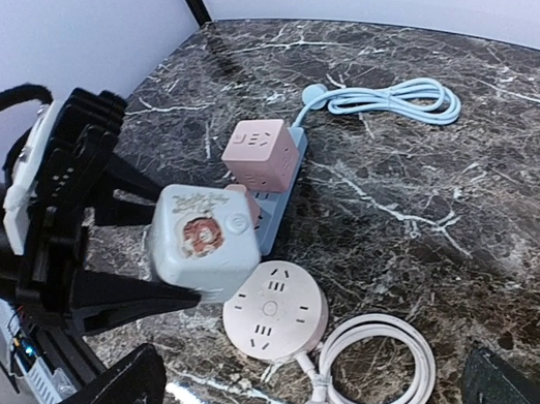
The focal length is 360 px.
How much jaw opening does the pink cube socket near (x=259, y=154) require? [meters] 0.089 m.
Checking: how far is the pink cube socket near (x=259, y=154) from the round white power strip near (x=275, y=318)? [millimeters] 164 mm.
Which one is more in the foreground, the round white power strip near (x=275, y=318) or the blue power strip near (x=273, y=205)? The round white power strip.
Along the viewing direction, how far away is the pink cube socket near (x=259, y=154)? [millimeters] 361 mm.
